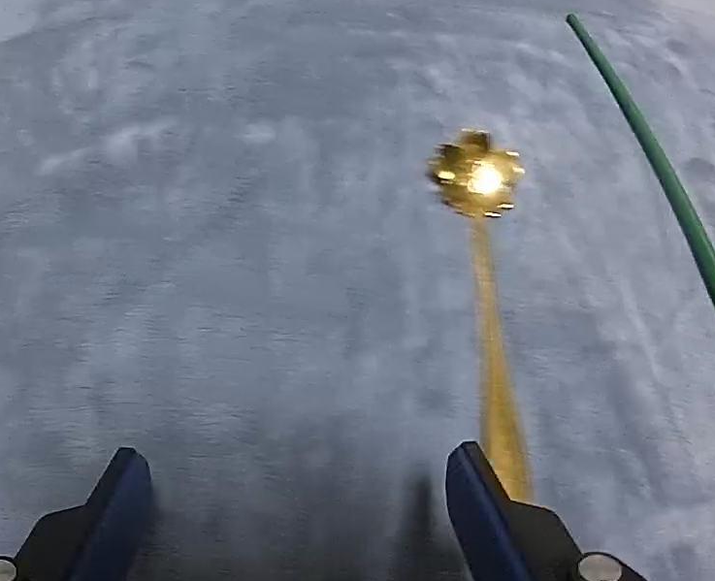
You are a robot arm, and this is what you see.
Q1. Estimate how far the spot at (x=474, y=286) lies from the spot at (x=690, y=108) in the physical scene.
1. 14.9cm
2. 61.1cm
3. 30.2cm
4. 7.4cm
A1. 1.

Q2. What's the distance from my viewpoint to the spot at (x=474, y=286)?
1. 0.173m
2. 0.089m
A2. 1.

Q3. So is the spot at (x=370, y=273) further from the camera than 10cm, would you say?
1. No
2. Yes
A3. 2.

